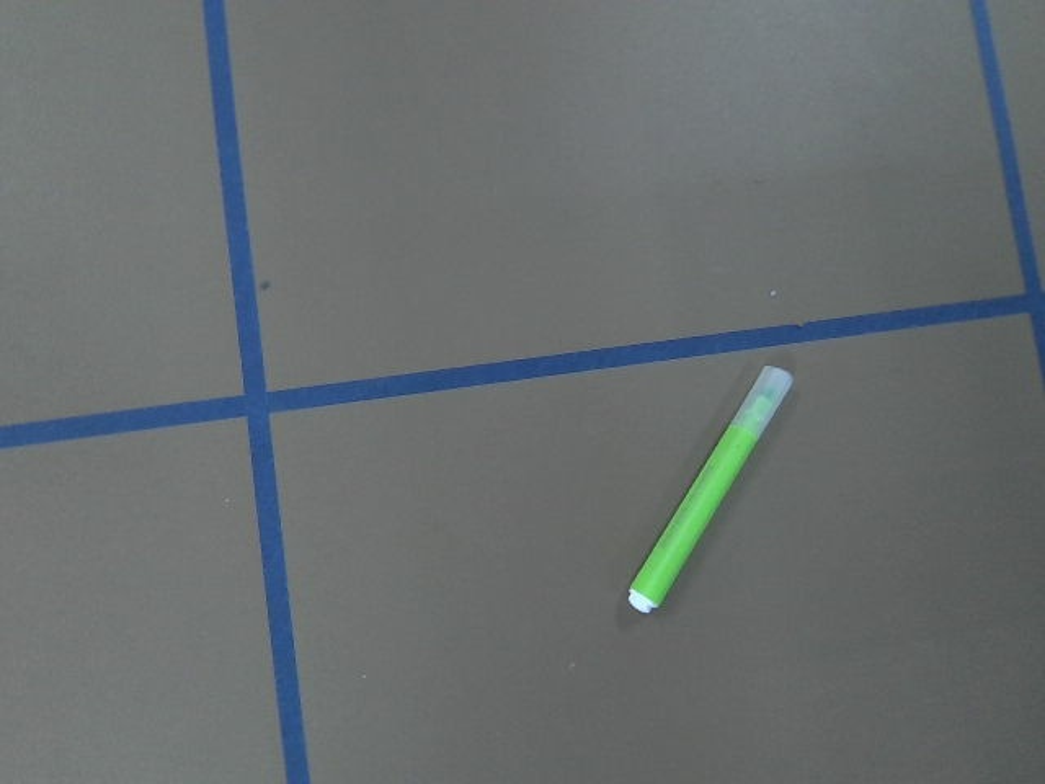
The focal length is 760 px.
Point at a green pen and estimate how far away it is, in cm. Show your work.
Location: (727, 458)
Endpoints: (637, 608), (780, 370)
Size in the image = sqrt((780 - 637)^2 + (608 - 370)^2) = 278 px
Actual size: about 13.4 cm
Distance = focal length * actual size / size in the image = 760 * 13.4 / 278 = 36.6 cm
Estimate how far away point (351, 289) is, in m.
0.36
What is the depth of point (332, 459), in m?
0.35
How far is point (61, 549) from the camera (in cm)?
33.9
